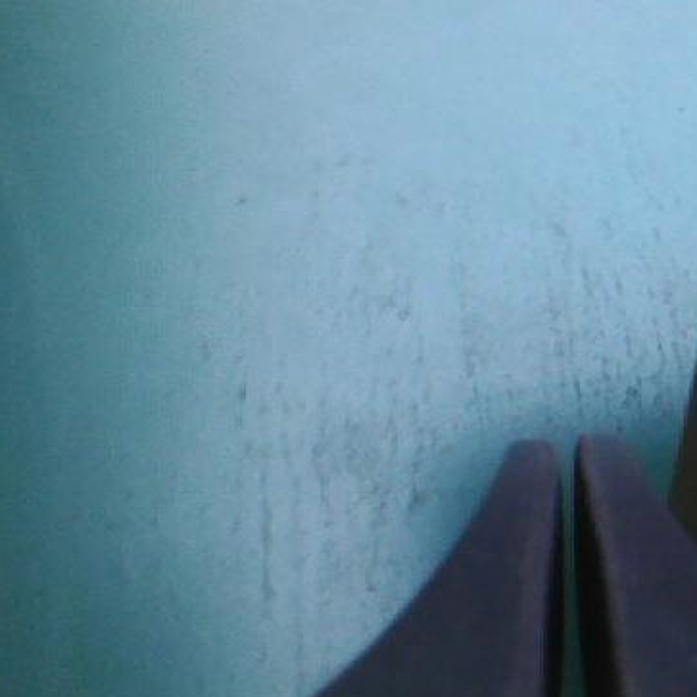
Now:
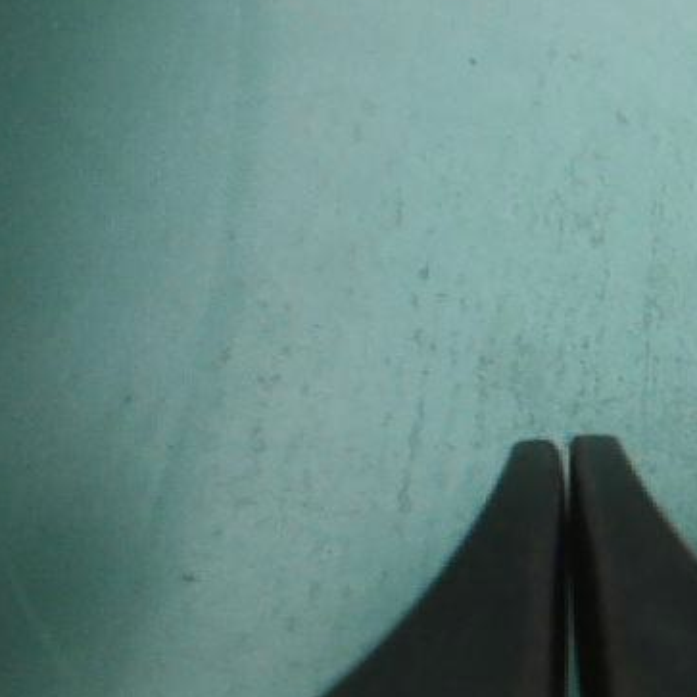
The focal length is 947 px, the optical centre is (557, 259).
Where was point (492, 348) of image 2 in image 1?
[322, 437]
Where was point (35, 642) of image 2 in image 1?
out of view
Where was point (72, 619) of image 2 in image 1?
out of view
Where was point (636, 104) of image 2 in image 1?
[415, 182]
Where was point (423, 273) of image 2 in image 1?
[241, 394]
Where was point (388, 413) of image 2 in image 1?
[235, 522]
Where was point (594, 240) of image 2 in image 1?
[400, 314]
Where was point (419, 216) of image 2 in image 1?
[227, 346]
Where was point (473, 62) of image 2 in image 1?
[248, 199]
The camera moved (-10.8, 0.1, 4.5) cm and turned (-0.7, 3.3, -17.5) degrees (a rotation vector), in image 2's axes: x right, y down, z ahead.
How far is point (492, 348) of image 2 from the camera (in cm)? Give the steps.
In image 1: (322, 437)
Lens distortion: small
Without the rotation = (322, 437) rotated by (0.7, -3.3, 17.5) degrees = (223, 340)
Shift in x = 223 - 492 = -269 px
Pixels from centre = 223 - 557 = -334 px
Depth = (focal length · move right - pixels from centre · move ahead) / shift = (947 · (-10.8) - (-334) · 4.5) / (-269) = (-10227.6 - (-1503)) / (-269) = -8724.6 / (-269) = 32.4 cm
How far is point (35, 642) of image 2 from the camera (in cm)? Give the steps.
In image 1: out of view, so can't triangulate
Estimated depth ≈ 23.9 cm
